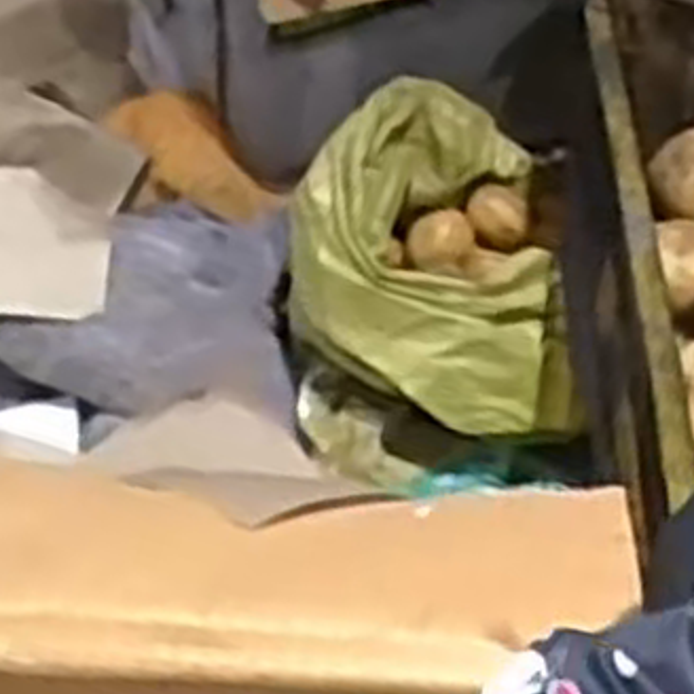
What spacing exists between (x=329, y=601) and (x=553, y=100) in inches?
31.39

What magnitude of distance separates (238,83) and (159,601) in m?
0.724

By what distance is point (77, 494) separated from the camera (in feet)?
2.066

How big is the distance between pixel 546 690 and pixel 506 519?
10.52 inches

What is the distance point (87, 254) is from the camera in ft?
3.466

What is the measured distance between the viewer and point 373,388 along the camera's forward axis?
1011mm

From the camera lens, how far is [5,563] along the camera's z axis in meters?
0.568

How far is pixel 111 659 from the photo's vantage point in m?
0.532

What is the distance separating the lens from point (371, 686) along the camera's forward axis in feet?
1.717

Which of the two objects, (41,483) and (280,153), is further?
(280,153)

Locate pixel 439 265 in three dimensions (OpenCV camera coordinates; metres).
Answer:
(0.066, -0.058, 1.132)

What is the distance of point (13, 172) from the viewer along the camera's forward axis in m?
1.099

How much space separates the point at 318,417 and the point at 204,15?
34.1cm

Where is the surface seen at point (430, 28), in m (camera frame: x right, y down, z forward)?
(0.062, -0.238, 1.167)

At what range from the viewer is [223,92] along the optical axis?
1.216 meters

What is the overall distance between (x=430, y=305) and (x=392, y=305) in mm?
23

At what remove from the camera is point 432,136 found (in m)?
1.119

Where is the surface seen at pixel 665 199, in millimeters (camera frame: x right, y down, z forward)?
(226, -104, 1105)

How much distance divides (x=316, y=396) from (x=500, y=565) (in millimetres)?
464
